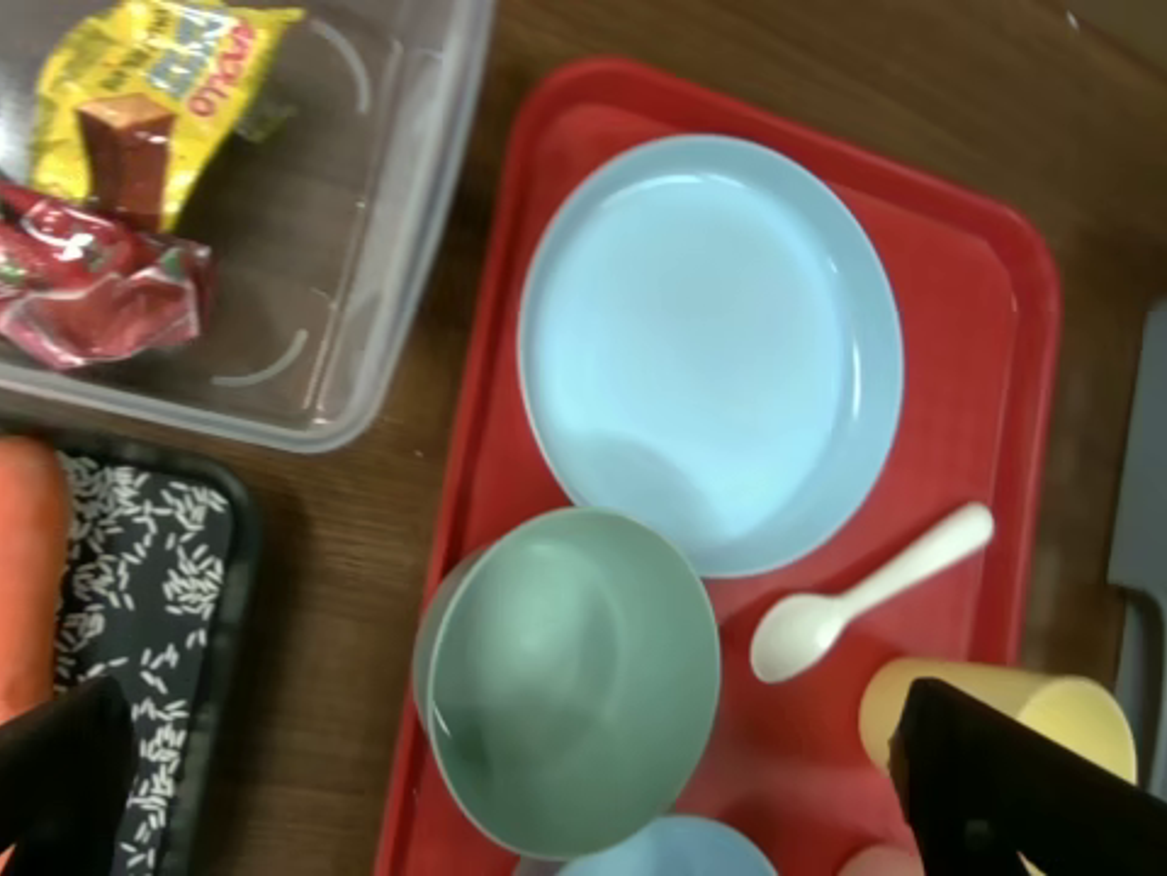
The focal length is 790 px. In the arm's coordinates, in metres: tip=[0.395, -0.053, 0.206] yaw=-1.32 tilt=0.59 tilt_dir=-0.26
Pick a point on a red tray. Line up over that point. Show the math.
Red tray: at (475, 439)
Where the gripper would land: (340, 554)
Error right in the image ≈ 0.051 m
Error up in the image ≈ 0.045 m
Image right, in the arm's axes = (cos(yaw), sin(yaw)) = (cos(-1.32), sin(-1.32)) = (0.248, -0.969)
Image up, in the arm's axes = (-sin(yaw), cos(yaw)) = (0.969, 0.248)
Move = error right × image right + error up × image up = 0.051 × (0.248, -0.969) + 0.045 × (0.969, 0.248) = (0.056, -0.038) m
New position = tip + move = (0.395, -0.053) + (0.056, -0.038) = (0.451, -0.091) m
Distance to move = √(0.056² + (-0.038)²) = 0.068 m
Lined up before moving (within 0.02 m)? 0.068 ≥ 0.02, so no
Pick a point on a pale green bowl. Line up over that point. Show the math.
Pale green bowl: at (570, 677)
Where the gripper would land: (340, 554)
Error right in the image ≈ 0.093 m
Error up in the image ≈ -0.052 m
Image right, in the arm's axes = (cos(yaw), sin(yaw)) = (cos(-1.32), sin(-1.32)) = (0.248, -0.969)
Image up, in the arm's axes = (-sin(yaw), cos(yaw)) = (0.969, 0.248)
Move = error right × image right + error up × image up = 0.093 × (0.248, -0.969) + (-0.052) × (0.969, 0.248) = (-0.027, -0.103) m
New position = tip + move = (0.395, -0.053) + (-0.027, -0.103) = (0.368, -0.156) m
Distance to move = √((-0.027)² + (-0.103)²) = 0.106 m
Lined up before moving (within 0.02 m)? 0.106 ≥ 0.02, so no
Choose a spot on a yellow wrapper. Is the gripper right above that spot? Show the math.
Yellow wrapper: at (168, 62)
Where the gripper would land: (340, 554)
Error right in the image ≈ -0.062 m
Error up in the image ≈ 0.162 m
Image right, in the arm's axes = (cos(yaw), sin(yaw)) = (cos(-1.32), sin(-1.32)) = (0.248, -0.969)
Image up, in the arm's axes = (-sin(yaw), cos(yaw)) = (0.969, 0.248)
Move = error right × image right + error up × image up = -0.062 × (0.248, -0.969) + 0.162 × (0.969, 0.248) = (0.142, 0.100) m
New position = tip + move = (0.395, -0.053) + (0.142, 0.100) = (0.537, 0.047) m
Distance to move = √(0.142² + 0.100²) = 0.174 m
Lined up (within 0.02 m)? 0.174 ≥ 0.02, so no
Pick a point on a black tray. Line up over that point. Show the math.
Black tray: at (207, 709)
Where the gripper would land: (340, 554)
Error right in the image ≈ -0.046 m
Error up in the image ≈ -0.054 m
Image right, in the arm's axes = (cos(yaw), sin(yaw)) = (cos(-1.32), sin(-1.32)) = (0.248, -0.969)
Image up, in the arm's axes = (-sin(yaw), cos(yaw)) = (0.969, 0.248)
Move = error right × image right + error up × image up = -0.046 × (0.248, -0.969) + (-0.054) × (0.969, 0.248) = (-0.064, 0.031) m
New position = tip + move = (0.395, -0.053) + (-0.064, 0.031) = (0.331, -0.022) m
Distance to move = √((-0.064)² + 0.031²) = 0.071 m
Lined up before moving (within 0.02 m)? 0.071 ≥ 0.02, so no
